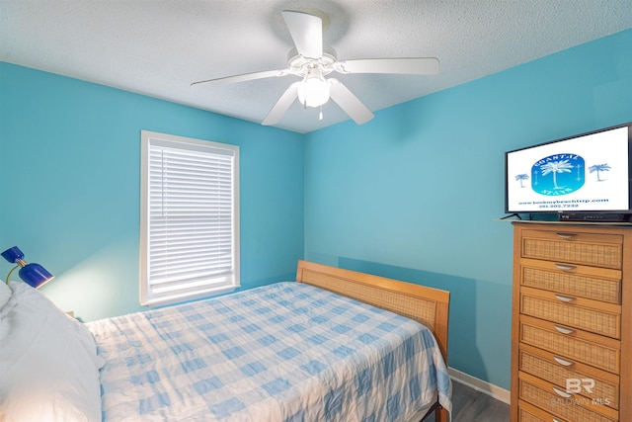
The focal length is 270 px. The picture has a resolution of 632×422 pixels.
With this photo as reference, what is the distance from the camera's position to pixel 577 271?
57.0 inches

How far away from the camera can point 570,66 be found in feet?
5.94

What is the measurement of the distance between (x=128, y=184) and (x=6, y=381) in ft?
6.46

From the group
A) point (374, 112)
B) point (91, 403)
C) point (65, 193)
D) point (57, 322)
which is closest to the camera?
point (91, 403)

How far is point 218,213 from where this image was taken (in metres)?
3.04

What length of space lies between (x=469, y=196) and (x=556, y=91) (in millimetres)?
895

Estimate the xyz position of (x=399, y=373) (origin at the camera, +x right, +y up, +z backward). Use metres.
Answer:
(0.48, -0.93, -1.54)

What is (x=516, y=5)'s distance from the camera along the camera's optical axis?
1.43 metres

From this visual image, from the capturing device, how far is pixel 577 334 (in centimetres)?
145

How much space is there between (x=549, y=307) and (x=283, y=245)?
271 cm

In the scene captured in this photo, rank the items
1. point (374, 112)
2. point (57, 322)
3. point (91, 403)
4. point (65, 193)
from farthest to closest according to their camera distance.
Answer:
point (374, 112) → point (65, 193) → point (57, 322) → point (91, 403)

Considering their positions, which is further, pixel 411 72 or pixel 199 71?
pixel 199 71

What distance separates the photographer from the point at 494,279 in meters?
2.14

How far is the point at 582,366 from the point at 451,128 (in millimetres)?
1833

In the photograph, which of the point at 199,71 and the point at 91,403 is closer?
the point at 91,403

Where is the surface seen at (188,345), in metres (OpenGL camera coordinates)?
(-0.75, -0.78, -1.57)

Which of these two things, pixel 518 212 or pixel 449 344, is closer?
pixel 518 212

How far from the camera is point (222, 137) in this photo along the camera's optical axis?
3027 mm

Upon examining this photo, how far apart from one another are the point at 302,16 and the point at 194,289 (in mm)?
2656

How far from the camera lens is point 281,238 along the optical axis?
11.7 ft

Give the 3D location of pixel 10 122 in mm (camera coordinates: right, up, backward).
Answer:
(-2205, 641, -1943)

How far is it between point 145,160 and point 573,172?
324 cm

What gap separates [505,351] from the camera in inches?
82.1
